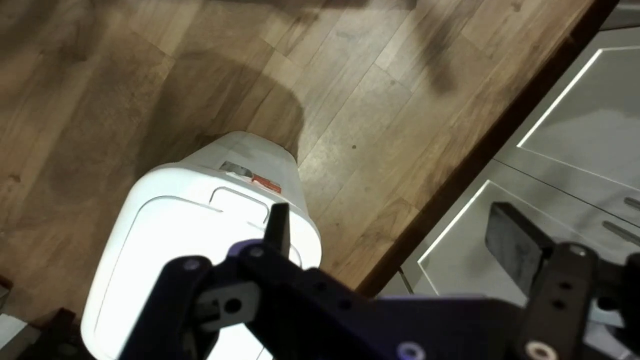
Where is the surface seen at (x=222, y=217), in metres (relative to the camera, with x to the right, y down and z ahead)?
(-0.149, 0.054, 0.549)

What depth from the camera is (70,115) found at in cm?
106.5

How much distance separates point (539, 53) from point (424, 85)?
35.5 centimetres

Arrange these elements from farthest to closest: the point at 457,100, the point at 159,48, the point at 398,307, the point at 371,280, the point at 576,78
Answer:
1. the point at 371,280
2. the point at 457,100
3. the point at 159,48
4. the point at 576,78
5. the point at 398,307

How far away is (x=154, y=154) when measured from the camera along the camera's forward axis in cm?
111.1

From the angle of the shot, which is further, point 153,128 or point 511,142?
point 153,128

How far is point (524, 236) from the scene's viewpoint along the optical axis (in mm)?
132

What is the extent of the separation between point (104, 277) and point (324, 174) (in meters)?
0.70

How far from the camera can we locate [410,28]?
3.431 ft

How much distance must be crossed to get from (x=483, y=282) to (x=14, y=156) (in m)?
1.33

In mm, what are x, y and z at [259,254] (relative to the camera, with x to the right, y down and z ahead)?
(-20, 23, 115)

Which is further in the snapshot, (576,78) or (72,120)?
(72,120)

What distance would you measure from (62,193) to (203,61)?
60.7 centimetres

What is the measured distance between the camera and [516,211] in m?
0.15

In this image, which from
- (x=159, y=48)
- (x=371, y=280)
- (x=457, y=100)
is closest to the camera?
(x=159, y=48)

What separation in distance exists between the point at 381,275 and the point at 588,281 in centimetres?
121.6

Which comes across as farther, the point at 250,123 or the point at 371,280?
the point at 371,280

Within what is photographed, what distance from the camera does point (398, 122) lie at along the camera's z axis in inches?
44.16

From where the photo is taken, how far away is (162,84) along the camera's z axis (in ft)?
3.45

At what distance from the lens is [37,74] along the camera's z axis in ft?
3.37

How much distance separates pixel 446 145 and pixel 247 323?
44.39 inches

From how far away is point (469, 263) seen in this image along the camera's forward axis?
87.4cm

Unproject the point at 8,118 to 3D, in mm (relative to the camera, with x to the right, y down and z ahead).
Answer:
(-902, -180, 1057)
